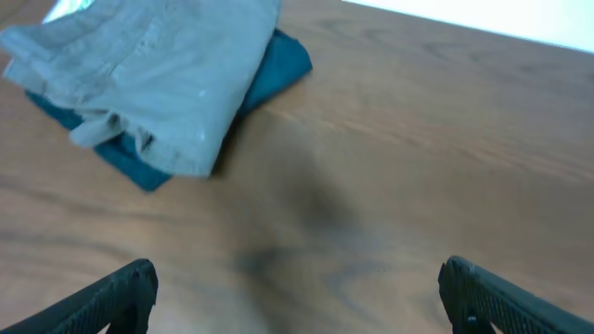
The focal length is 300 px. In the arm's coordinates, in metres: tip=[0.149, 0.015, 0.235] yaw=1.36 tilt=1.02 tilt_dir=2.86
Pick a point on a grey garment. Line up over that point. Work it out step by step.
Grey garment: at (121, 60)
Where the gripper would land: (268, 328)
Offset right in the image ≈ -0.194 m
Offset up in the image ≈ 0.272 m
Image right, in the arm's axes = (cos(yaw), sin(yaw)) = (cos(1.36), sin(1.36)) = (0.209, 0.978)
Image up, in the arm's axes = (-sin(yaw), cos(yaw)) = (-0.978, 0.209)
Move = offset right × image right + offset up × image up = -0.194 × (0.209, 0.978) + 0.272 × (-0.978, 0.209) = (-0.307, -0.133) m
Target = tip + move = (0.149, 0.015) + (-0.307, -0.133) = (-0.158, -0.118) m
Distance to move = √((-0.307)² + (-0.133)²) = 0.335 m
Already lined up (within 0.02 m)? 0.335 ≥ 0.02, so no
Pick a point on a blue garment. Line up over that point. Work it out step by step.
Blue garment: at (285, 66)
Where the gripper would land: (268, 328)
Offset right in the image ≈ 0.003 m
Offset up in the image ≈ 0.332 m
Image right, in the arm's axes = (cos(yaw), sin(yaw)) = (cos(1.36), sin(1.36)) = (0.209, 0.978)
Image up, in the arm's axes = (-sin(yaw), cos(yaw)) = (-0.978, 0.209)
Move = offset right × image right + offset up × image up = 0.003 × (0.209, 0.978) + 0.332 × (-0.978, 0.209) = (-0.324, 0.072) m
Target = tip + move = (0.149, 0.015) + (-0.324, 0.072) = (-0.175, 0.087) m
Distance to move = √((-0.324)² + 0.072²) = 0.332 m
Already lined up (within 0.02 m)? 0.332 ≥ 0.02, so no
